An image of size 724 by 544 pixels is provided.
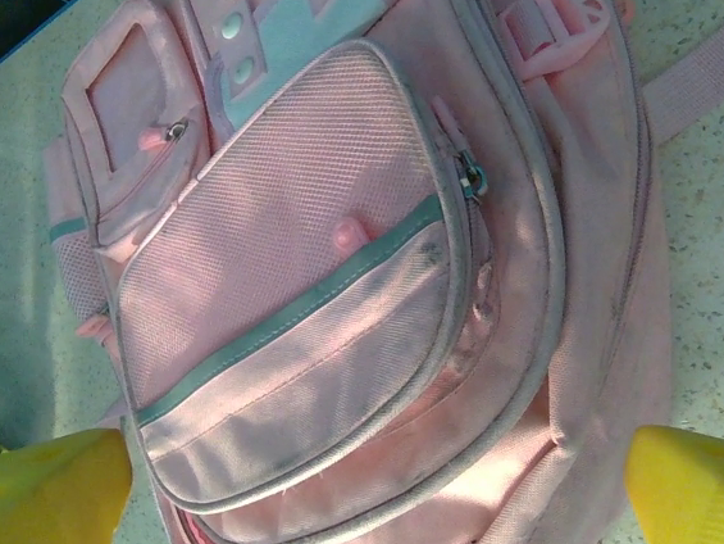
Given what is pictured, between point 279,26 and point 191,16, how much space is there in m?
0.082

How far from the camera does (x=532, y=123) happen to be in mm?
168

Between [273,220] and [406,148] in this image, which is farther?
[273,220]

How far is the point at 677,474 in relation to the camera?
0.257 feet

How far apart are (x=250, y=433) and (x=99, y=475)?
4.73 inches

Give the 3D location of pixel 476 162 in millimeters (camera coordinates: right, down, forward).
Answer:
(39, -37, 170)

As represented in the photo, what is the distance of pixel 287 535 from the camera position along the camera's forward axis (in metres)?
0.202

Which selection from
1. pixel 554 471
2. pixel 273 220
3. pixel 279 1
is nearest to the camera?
pixel 554 471

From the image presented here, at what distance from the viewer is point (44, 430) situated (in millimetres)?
471

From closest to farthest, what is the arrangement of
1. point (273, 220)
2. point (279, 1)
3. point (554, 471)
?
point (554, 471) → point (273, 220) → point (279, 1)

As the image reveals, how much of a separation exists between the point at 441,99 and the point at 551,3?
2.30 inches

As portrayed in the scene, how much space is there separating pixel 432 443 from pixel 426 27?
153 mm

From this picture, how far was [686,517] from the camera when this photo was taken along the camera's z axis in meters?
0.077

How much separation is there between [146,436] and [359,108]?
0.193 metres

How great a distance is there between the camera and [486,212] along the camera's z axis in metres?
0.168

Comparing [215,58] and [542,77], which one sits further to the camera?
[215,58]

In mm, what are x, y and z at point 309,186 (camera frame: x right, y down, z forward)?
(-20, -33, 192)

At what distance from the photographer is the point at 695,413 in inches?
8.14

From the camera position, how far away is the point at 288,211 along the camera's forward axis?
198 mm

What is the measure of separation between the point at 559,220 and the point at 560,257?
1.2 centimetres

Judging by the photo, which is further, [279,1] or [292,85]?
[279,1]

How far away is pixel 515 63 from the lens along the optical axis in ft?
0.597

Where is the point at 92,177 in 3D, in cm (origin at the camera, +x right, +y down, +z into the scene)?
(-18.2, -6.4, 33.9)
